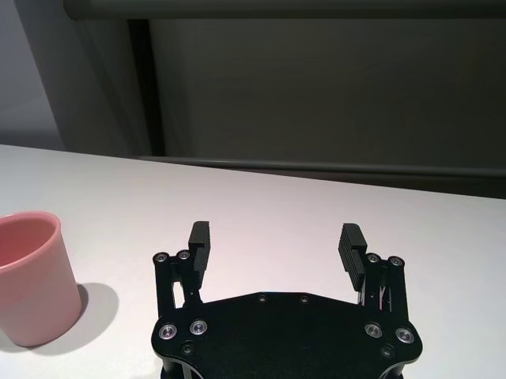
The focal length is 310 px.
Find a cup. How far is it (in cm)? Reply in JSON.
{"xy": [33, 277], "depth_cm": 20.4}
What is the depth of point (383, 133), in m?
0.886
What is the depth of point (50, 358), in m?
0.226
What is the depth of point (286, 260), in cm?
31.4
